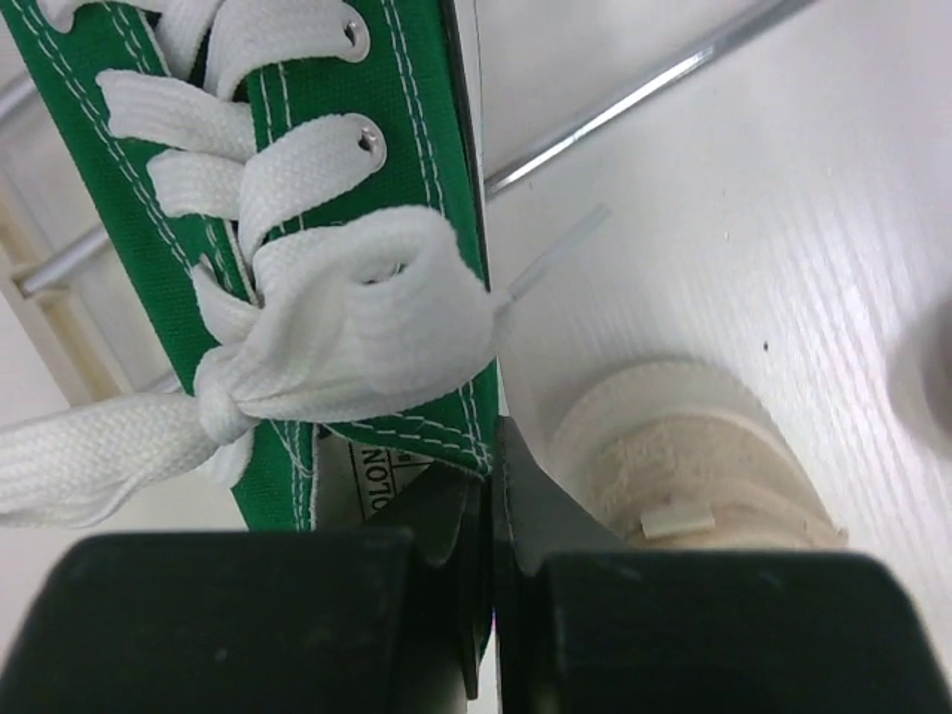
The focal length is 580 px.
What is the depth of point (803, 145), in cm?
19.0
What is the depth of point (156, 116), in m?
0.103
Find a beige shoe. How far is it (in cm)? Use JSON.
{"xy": [670, 452], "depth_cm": 14.9}
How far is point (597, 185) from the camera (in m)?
0.202
